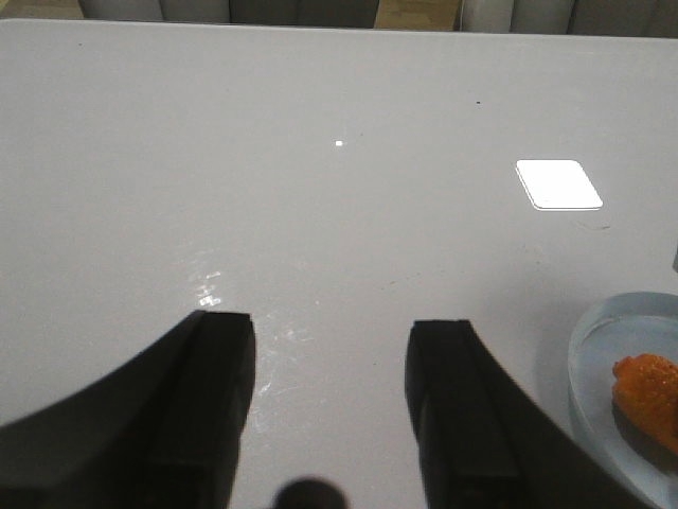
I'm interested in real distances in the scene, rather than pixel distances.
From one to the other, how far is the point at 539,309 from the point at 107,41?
1.993 feet

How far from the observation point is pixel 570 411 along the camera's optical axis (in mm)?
363

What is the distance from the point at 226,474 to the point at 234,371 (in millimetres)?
17

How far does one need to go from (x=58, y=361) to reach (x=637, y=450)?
39.5 centimetres

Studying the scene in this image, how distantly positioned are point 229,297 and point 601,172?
41.2 centimetres

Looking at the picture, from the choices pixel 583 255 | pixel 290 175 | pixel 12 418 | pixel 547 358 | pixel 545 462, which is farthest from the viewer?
pixel 290 175

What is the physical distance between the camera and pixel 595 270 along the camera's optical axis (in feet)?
1.512

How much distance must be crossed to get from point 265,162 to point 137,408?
0.466 meters

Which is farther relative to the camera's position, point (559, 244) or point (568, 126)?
point (568, 126)

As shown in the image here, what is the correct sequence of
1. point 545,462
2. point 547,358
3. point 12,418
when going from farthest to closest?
1. point 547,358
2. point 12,418
3. point 545,462

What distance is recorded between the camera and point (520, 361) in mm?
391

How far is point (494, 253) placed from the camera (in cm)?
46.5

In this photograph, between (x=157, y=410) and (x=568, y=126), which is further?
(x=568, y=126)

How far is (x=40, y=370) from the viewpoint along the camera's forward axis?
35.7 centimetres

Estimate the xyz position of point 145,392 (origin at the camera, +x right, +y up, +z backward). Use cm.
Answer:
(-3.0, -2.5, -8.1)

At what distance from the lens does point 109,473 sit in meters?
0.068

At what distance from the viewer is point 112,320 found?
1.275 ft

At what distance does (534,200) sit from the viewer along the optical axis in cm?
51.9

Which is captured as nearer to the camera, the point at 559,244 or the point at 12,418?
the point at 12,418

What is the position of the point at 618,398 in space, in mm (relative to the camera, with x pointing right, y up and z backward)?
(190, -114, -358)

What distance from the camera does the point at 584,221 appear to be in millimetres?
504

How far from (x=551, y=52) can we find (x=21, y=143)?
68.1cm

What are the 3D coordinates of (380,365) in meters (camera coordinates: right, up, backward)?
(0.030, -0.098, -0.380)
